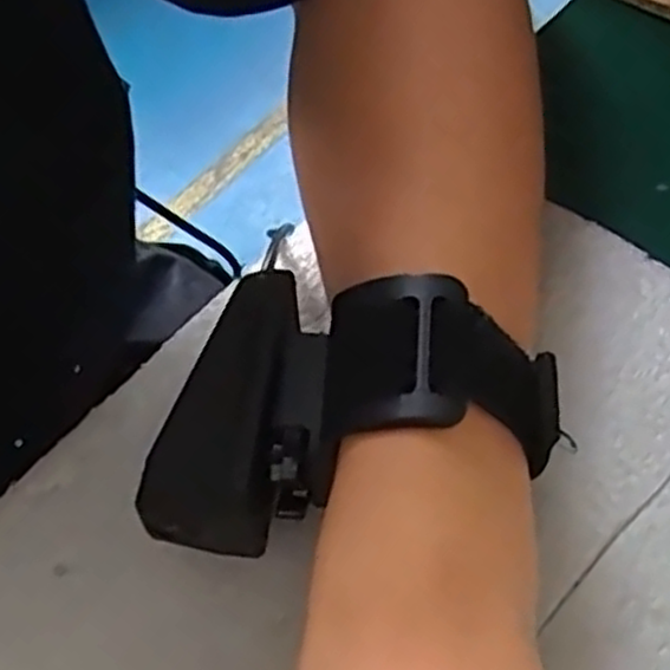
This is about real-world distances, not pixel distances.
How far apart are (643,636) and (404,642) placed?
3.06 inches

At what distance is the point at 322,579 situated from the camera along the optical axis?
0.522 feet

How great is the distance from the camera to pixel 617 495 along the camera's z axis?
212 mm

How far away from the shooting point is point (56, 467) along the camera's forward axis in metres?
0.25

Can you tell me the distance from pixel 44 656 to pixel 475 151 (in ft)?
0.55

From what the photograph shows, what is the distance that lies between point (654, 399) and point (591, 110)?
15.2 cm

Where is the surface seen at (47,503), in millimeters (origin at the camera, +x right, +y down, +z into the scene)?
(-77, 46, 242)

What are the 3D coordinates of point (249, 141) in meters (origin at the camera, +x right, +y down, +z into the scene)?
(-0.117, -0.279, 1.290)

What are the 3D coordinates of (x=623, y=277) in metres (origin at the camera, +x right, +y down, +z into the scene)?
(0.085, -0.017, 0.246)

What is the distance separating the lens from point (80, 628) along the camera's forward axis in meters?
0.22

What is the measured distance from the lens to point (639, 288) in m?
0.24

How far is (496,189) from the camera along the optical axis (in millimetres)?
223

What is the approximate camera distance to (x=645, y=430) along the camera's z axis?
0.22 meters

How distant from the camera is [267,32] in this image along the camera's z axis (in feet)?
3.95

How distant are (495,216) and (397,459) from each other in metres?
0.08

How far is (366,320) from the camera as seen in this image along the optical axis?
190 millimetres

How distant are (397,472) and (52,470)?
0.12 m
